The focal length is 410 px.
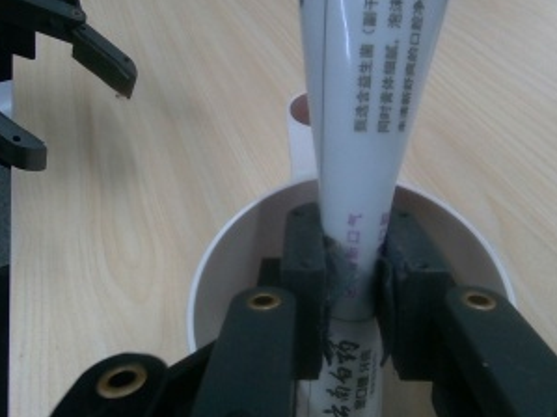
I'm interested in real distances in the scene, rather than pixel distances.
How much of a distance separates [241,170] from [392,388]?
0.155 m

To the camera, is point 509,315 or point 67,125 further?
point 67,125

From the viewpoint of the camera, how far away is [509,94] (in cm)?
28.7

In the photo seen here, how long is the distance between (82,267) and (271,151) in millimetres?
131

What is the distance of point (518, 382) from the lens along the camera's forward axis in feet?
0.168

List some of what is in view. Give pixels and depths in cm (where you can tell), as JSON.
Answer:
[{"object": "white cup", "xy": [213, 265]}, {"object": "white toothpaste tube", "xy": [369, 125], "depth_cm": 7.1}]

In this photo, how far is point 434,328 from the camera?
0.076 m

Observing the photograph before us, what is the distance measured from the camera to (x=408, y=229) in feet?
0.293

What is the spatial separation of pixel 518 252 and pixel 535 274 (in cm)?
1.4

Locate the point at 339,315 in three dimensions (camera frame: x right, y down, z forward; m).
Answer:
(0.014, 0.024, 0.090)

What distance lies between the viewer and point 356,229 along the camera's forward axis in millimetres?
82

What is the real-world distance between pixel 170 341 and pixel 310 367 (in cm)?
13.4

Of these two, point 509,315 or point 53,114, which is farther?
point 53,114

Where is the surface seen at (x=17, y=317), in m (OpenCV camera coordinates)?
(-0.130, 0.055, 0.212)

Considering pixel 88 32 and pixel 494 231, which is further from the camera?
pixel 88 32

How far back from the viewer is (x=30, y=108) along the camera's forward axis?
1.062ft

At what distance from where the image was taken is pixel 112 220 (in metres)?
0.247

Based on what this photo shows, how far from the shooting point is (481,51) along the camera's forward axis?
12.74 inches
